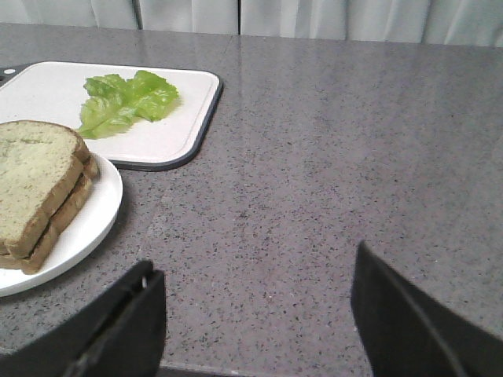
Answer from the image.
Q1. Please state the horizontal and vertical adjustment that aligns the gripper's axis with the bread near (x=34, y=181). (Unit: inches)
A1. You'd move 7.0 in to the left and 1.7 in down.

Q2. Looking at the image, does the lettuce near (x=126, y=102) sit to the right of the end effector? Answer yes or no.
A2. No.

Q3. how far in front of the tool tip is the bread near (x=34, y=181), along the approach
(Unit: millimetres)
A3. 197 mm along the approach axis.

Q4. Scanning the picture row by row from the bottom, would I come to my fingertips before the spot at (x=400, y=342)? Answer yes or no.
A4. No.

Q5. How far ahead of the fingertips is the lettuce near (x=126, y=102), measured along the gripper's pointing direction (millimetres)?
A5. About 406 mm, forward only.

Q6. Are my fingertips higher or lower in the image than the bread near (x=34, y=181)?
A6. The fingertips are lower in the image.

